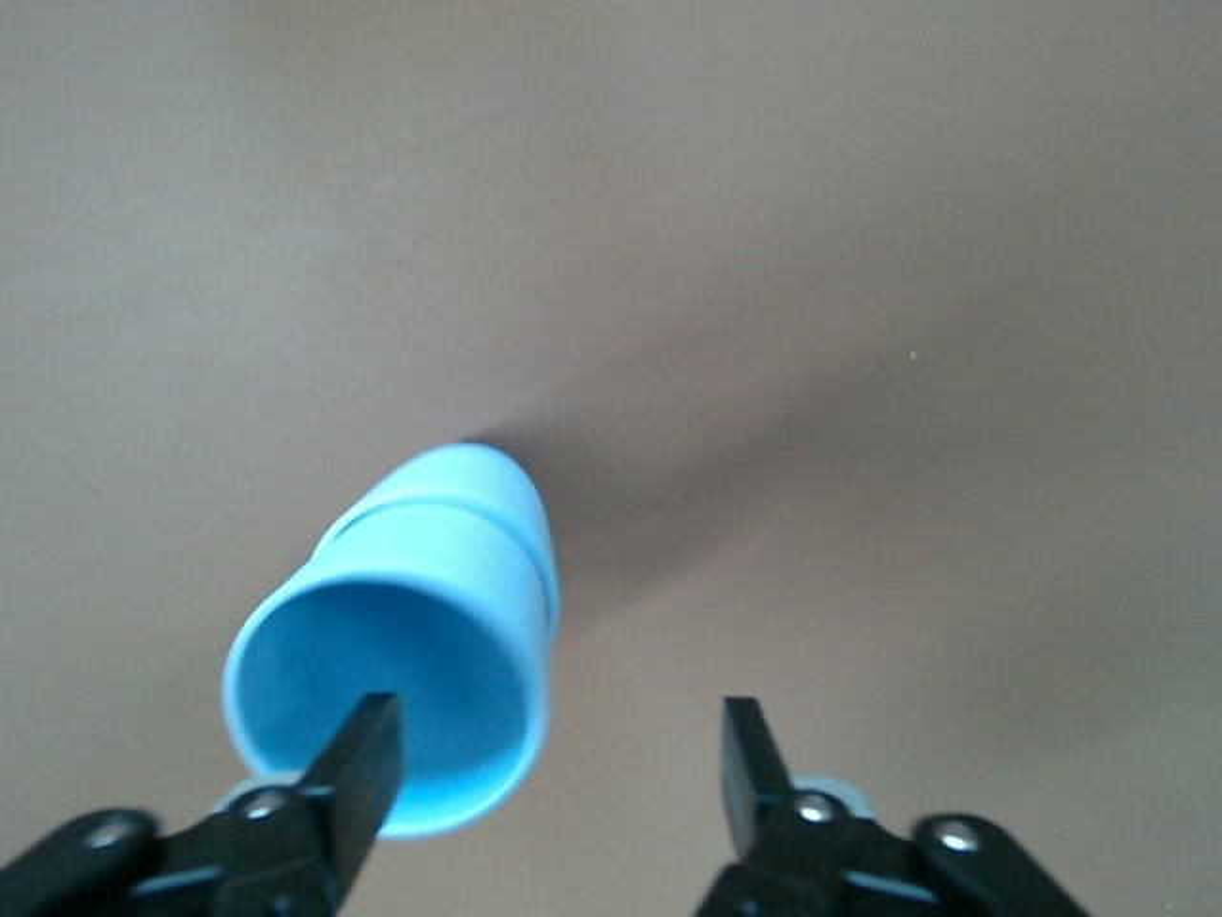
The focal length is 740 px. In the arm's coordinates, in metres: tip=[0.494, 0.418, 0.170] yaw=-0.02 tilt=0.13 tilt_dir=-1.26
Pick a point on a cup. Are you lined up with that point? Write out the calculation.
Cup: at (451, 549)
Spot straight below the gripper: (571, 501)
Gap right in the image ~ -0.031 m
Gap up in the image ~ 0.027 m (as if seen from straight overhead; perspective puts the point's pixel below the landing spot)
Image right, in the arm's axes = (cos(yaw), sin(yaw)) = (cos(-0.02), sin(-0.02)) = (1.000, -0.020)
Image up, in the arm's axes = (-sin(yaw), cos(yaw)) = (0.020, 1.000)
Move = gap right * image right + gap up * image up = -0.031 * (1.000, -0.020) + 0.027 * (0.020, 1.000) = (-0.030, 0.028) m
Target = tip + move = (0.494, 0.418) + (-0.030, 0.028) = (0.464, 0.446) m
Distance to move = sqrt((-0.030)**2 + 0.028**2) = 0.041 m
Lined up (within 0.02 m)? 0.041 >= 0.02, so no
